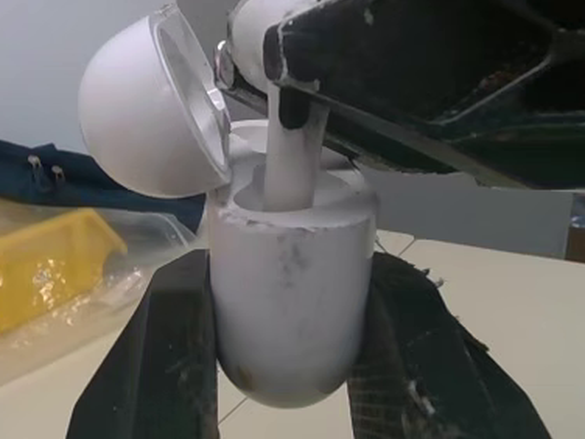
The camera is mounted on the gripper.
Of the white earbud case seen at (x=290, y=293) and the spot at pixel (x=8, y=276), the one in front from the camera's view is the white earbud case seen at (x=290, y=293).
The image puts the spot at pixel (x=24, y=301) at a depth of 435 mm.
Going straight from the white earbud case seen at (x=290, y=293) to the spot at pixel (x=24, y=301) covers 416 mm.
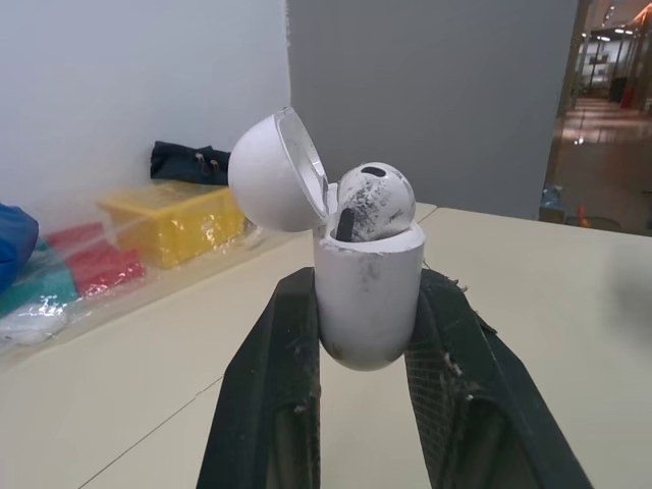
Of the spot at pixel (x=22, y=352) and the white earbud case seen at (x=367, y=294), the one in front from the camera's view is the white earbud case seen at (x=367, y=294).
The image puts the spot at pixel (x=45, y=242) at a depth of 490 mm.
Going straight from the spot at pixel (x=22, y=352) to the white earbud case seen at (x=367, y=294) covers 391 mm.
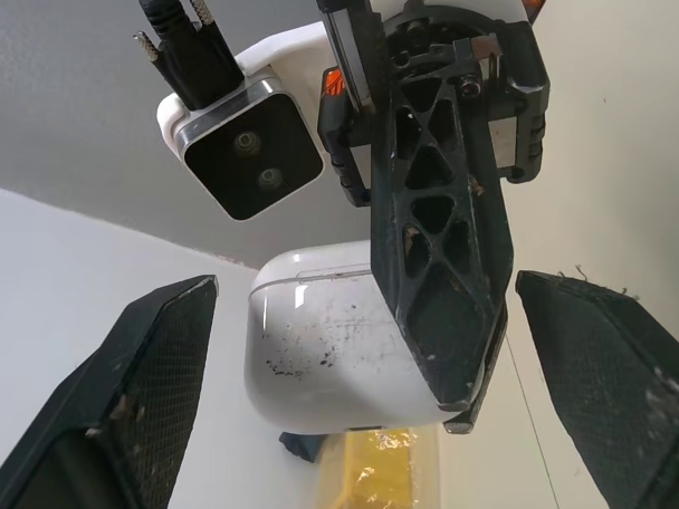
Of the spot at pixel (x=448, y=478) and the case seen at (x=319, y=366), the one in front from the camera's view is the case seen at (x=319, y=366).
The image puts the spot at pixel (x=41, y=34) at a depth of 621 mm.
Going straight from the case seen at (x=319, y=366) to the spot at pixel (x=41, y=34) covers 756 mm.
